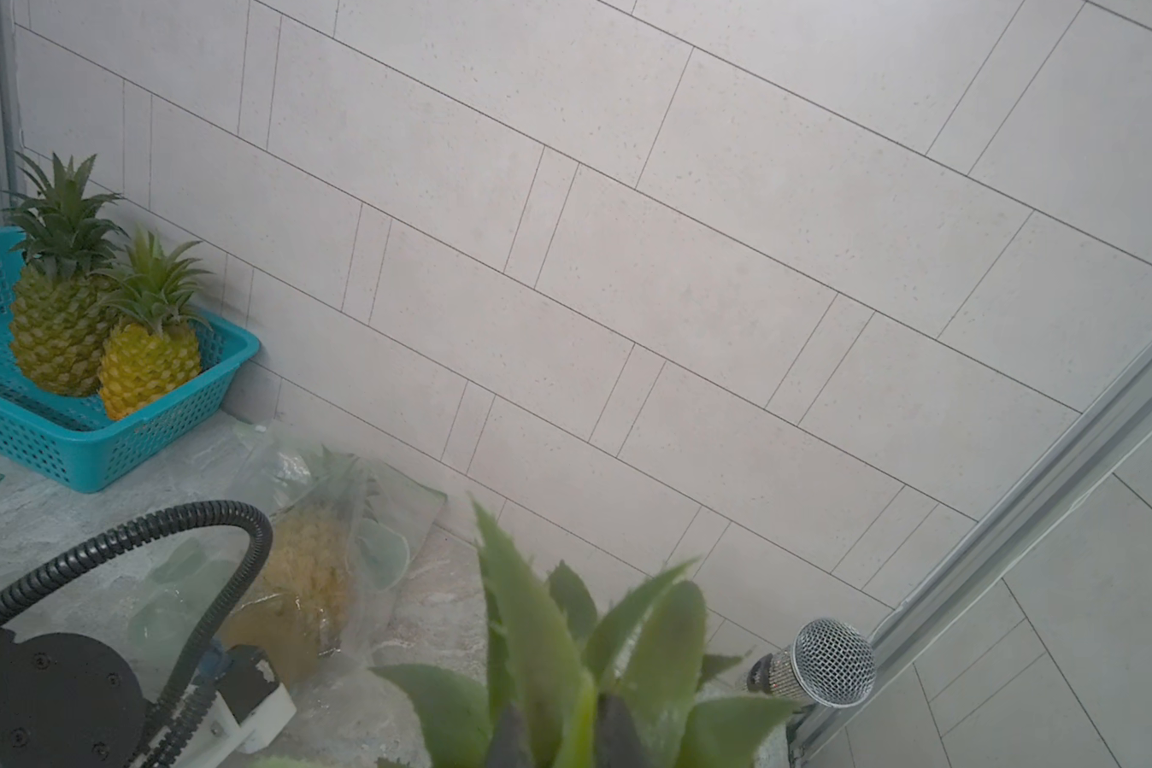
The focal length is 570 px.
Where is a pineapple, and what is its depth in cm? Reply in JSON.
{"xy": [62, 319], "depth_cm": 61.3}
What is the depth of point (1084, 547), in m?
0.494
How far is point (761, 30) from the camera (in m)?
0.468
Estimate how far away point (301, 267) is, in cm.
66.1
